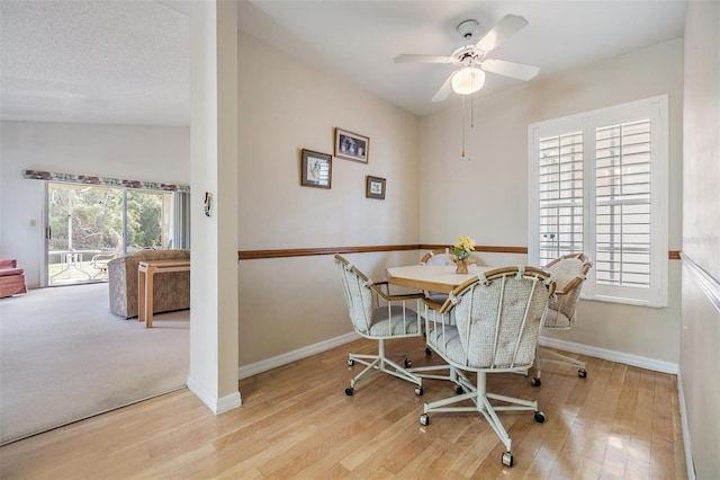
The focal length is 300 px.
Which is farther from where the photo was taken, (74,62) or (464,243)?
(74,62)

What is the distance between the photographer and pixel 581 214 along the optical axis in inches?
110

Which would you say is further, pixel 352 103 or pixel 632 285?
pixel 352 103

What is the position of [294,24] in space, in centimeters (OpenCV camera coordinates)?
(-49, -161, 227)

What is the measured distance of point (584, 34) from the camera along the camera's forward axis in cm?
232

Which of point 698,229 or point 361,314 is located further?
point 361,314

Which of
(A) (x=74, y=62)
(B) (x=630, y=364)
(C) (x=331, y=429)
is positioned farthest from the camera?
(A) (x=74, y=62)

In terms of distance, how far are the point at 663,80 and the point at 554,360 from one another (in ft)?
8.05

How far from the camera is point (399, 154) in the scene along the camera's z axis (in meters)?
3.79

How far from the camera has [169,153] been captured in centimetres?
720

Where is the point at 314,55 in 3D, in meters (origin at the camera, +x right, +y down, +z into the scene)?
(-0.40, -1.62, 2.69)

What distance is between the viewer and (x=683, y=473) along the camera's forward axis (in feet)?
4.58

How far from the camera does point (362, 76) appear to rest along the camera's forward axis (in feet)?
9.93

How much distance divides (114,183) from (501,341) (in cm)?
798

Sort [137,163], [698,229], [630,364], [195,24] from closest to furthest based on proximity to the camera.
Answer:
[698,229], [195,24], [630,364], [137,163]

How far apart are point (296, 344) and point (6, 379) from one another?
2092 millimetres

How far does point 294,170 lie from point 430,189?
6.42 ft

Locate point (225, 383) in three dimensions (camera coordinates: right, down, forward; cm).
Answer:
(-85, 90, 192)

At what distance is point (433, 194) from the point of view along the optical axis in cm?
393

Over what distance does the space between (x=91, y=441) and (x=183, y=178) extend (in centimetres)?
694

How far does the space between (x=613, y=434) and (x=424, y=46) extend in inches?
115

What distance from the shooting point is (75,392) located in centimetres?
206

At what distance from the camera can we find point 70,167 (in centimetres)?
612
